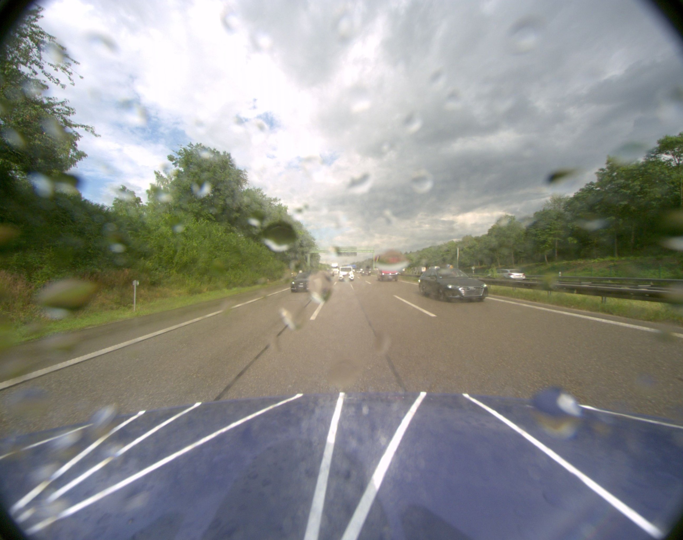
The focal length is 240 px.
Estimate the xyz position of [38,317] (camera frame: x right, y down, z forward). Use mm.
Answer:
(-11083, 1615, 8720)

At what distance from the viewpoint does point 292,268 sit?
5957 centimetres

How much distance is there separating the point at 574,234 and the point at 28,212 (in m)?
96.1

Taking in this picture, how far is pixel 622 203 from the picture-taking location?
38446mm

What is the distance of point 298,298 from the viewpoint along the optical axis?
46.6 feet

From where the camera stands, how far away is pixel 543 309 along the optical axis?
8739 mm

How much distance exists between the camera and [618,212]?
141 ft

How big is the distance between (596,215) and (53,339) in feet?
221

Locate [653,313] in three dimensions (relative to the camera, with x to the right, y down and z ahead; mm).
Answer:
(8439, 1113, 6509)

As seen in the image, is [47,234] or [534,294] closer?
[534,294]

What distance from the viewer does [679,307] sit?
5.66 m

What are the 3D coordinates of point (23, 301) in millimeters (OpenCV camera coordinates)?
(-11830, 1058, 8872)

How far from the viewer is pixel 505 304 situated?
388 inches

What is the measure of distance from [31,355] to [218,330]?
3665 millimetres

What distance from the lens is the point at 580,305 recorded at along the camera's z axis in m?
8.23

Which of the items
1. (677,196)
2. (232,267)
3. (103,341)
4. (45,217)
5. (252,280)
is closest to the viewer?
(103,341)

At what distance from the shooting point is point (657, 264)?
28577 millimetres

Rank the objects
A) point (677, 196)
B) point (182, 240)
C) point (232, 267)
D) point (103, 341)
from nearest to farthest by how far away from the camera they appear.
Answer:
point (103, 341), point (182, 240), point (232, 267), point (677, 196)

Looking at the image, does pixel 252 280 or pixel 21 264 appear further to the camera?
pixel 252 280

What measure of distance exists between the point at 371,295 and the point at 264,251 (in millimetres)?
28824

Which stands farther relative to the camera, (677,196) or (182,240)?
(677,196)

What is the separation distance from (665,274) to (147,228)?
164 feet

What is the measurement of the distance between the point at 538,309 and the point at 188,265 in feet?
68.9
